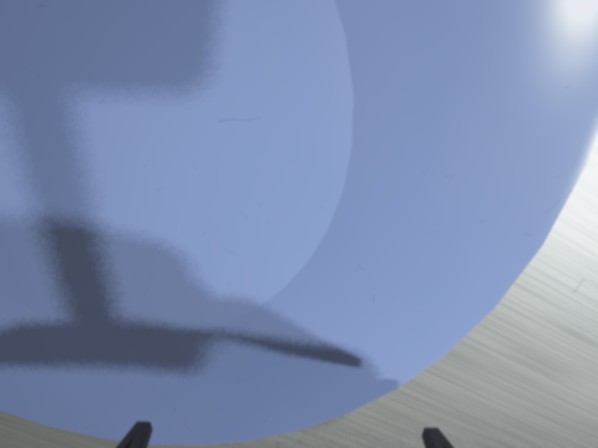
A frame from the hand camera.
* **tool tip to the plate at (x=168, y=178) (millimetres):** 86
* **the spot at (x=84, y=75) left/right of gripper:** left
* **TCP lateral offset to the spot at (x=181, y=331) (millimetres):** left 41
